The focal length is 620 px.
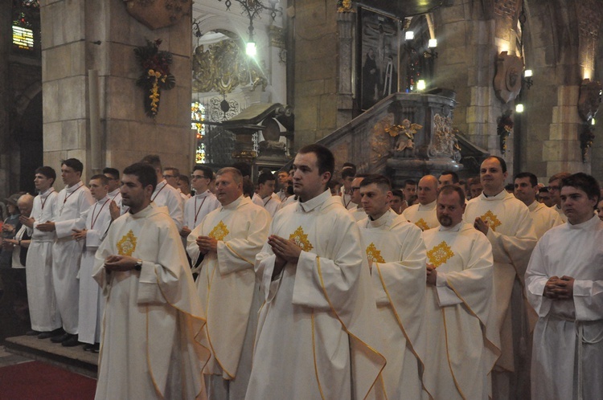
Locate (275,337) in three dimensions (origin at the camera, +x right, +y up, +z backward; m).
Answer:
(-0.16, -0.83, -3.76)

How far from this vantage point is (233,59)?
2062 centimetres

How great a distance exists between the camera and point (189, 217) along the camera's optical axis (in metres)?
7.63

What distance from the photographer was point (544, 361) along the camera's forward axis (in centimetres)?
460

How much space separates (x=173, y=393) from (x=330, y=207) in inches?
76.0

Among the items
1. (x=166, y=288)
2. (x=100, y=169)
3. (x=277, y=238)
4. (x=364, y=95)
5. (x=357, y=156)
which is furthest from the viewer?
(x=364, y=95)

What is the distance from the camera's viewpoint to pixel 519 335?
6023mm

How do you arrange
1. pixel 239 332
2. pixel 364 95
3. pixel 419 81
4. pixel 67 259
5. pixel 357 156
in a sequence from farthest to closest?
pixel 419 81, pixel 364 95, pixel 357 156, pixel 67 259, pixel 239 332

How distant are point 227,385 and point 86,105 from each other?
200 inches

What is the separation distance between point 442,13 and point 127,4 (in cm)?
1277

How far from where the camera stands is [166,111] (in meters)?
9.53

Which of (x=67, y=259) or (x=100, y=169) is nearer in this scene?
(x=67, y=259)

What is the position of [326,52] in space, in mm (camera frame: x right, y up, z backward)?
(657, 3827, -16188)

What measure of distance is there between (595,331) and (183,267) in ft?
9.64

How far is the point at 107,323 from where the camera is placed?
4.43 meters

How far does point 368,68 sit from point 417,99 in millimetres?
3697

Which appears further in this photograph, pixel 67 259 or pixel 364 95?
pixel 364 95

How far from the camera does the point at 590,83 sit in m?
21.6

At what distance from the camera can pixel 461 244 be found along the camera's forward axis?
4977 millimetres

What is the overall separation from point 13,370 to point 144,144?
3839mm

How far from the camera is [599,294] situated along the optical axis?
4.22 metres

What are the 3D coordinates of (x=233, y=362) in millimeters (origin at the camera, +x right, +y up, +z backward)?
(-573, -1374, -5266)

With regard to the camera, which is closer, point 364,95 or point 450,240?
point 450,240
